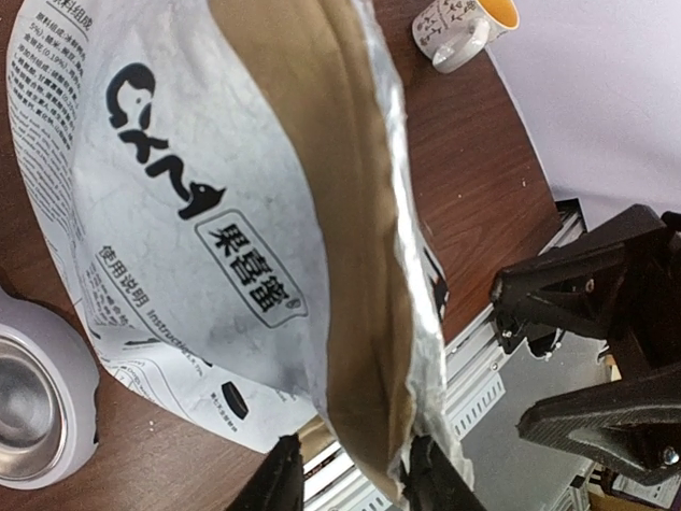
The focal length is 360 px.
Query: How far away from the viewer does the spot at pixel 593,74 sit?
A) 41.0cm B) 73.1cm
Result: A
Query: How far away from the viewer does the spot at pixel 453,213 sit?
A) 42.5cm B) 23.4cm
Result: A
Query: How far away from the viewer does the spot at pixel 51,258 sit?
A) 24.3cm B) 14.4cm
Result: A
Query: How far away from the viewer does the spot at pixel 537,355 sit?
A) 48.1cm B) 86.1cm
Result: A
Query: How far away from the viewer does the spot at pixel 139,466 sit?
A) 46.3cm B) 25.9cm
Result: B
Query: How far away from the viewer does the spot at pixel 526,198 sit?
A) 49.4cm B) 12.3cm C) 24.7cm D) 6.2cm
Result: A
